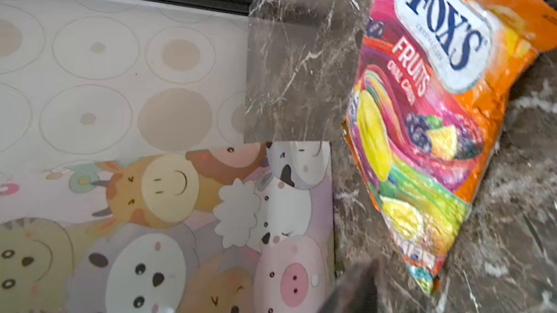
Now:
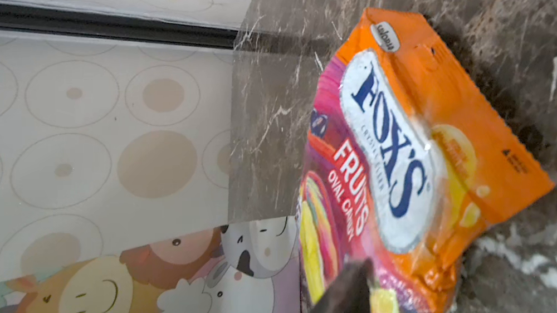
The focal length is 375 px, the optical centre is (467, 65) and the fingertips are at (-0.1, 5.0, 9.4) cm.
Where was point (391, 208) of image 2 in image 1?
[452, 66]
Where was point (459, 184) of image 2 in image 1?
[512, 32]
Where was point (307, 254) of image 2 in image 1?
[368, 128]
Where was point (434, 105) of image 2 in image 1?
out of view
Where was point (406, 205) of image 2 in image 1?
[466, 60]
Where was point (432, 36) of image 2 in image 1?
out of view
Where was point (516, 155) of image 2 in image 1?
[553, 17]
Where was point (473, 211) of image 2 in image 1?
[525, 45]
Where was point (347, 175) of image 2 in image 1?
[405, 62]
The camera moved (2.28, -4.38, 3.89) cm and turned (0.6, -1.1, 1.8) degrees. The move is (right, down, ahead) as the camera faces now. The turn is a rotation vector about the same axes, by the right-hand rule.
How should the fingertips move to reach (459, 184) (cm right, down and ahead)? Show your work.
Match in image 1: (512, 32)
Lens distortion: small
Without the rotation = (512, 32) rotated by (-0.6, 1.1, -1.8) degrees = (518, 34)
Shift in y = 34 - 184 = -150 px
Pixels from centre = 34 - 65 = -31 px
Depth = (focal length × move down - pixels from centre × move ahead) / shift = (375 × (-4.38) - (-31) × 3.89) / (-150) = (-1642.5 - (-120.59)) / (-150) = -1521.91 / (-150) = 10.1 cm
Right of the camera ≈ -0.2 cm
Down from the camera ≈ 3.0 cm
From the fingertips = (right, down, depth) - fingertips = (-0.2, 3.0, 10.1) - (-0.1, 5.0, 9.4) = (-0.1, -2.0, 0.7) cm
Is that point where the fingertips would close? no
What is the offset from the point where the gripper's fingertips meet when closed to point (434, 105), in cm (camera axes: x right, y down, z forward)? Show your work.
Match in image 1: out of view, so can't triangulate
Depth ≈ 13.5 cm
Right of the camera = (x - centre x) × depth / focal length = (434 - 467) × 13.5 / 375 = -1.2 cm
Down from the camera = (y - centre y) × depth / focal length = (105 - 65) × 13.5 / 375 = 1.4 cm
From the fingertips = (right, down, depth) - fingertips = (-1.2, 1.4, 13.5) - (-0.1, 5.0, 9.4) = (-1.1, -3.6, 4.1) cm
Is that point where the fingertips would close? no
